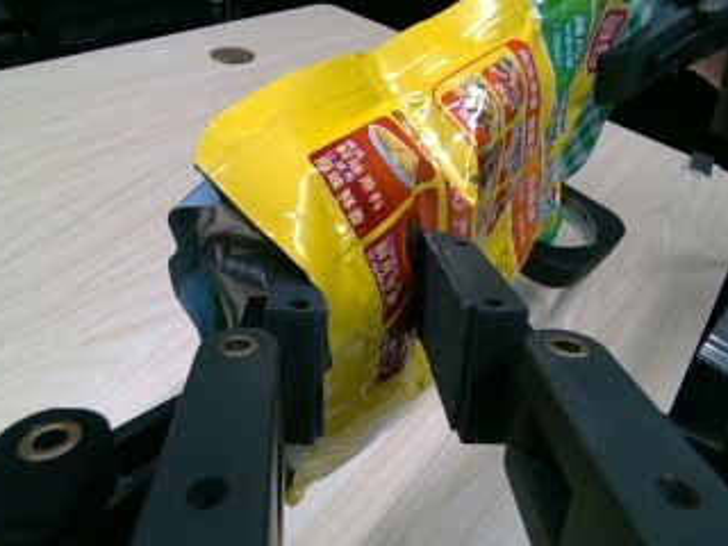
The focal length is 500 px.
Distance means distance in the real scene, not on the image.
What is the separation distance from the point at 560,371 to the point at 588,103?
6.74 inches

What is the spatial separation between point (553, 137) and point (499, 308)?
12.8 centimetres

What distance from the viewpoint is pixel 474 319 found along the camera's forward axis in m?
0.080

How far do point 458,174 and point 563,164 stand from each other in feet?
0.367

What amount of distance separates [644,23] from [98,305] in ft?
0.991

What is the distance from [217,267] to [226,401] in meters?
0.044

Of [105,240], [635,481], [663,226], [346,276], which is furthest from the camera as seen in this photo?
[663,226]

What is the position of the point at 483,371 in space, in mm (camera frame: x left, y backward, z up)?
(-19, -82, -16)

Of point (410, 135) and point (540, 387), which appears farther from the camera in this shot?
point (410, 135)

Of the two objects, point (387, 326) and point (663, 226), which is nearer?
point (387, 326)

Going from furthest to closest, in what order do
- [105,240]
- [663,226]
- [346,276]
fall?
[663,226]
[105,240]
[346,276]

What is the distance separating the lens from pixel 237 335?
75 mm

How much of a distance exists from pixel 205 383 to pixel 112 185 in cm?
34.5

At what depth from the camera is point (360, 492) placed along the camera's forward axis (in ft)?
0.751

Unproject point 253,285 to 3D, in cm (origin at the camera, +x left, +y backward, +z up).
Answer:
(2.2, -9.9, -0.3)

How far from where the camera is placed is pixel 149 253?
0.313 meters

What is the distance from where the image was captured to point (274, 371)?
0.068 meters

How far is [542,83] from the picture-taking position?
0.521 ft

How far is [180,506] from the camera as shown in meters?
0.047

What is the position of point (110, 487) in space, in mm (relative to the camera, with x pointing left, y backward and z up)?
(30, -57, -25)

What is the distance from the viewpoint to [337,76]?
0.111m

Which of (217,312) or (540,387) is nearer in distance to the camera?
(540,387)

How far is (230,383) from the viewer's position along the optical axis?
2.54 inches
